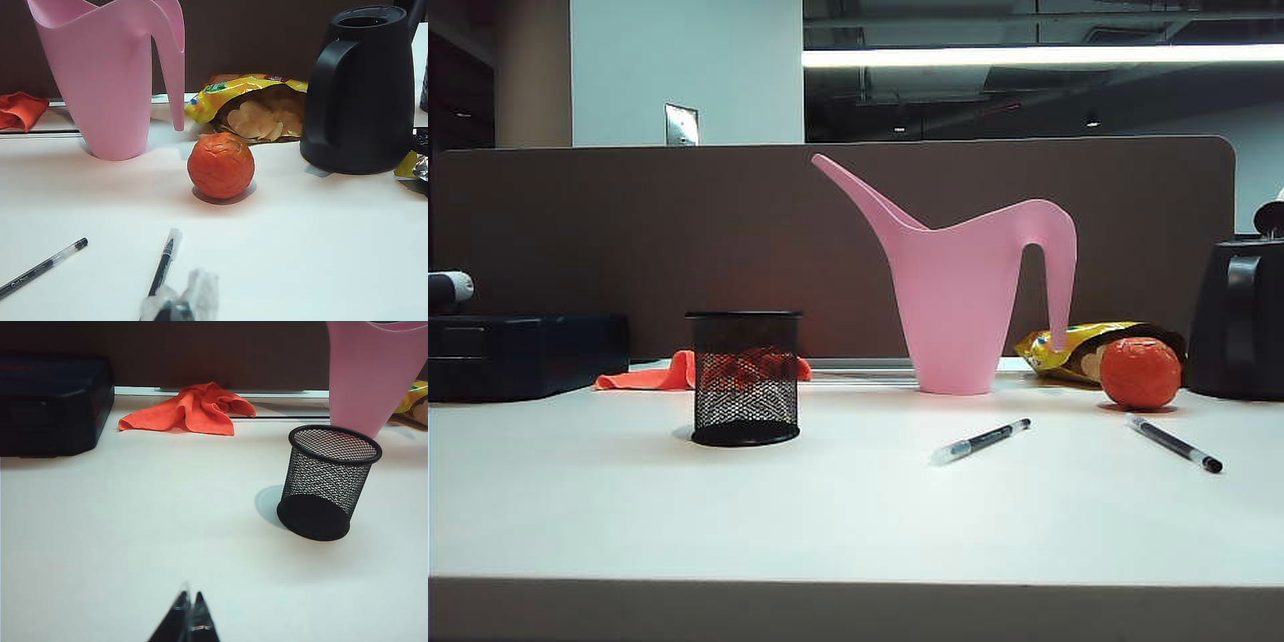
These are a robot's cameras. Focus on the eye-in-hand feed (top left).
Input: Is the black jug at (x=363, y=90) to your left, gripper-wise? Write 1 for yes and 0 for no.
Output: 0
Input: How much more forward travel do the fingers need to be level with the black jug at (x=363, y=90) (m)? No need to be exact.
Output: 0.33 meters
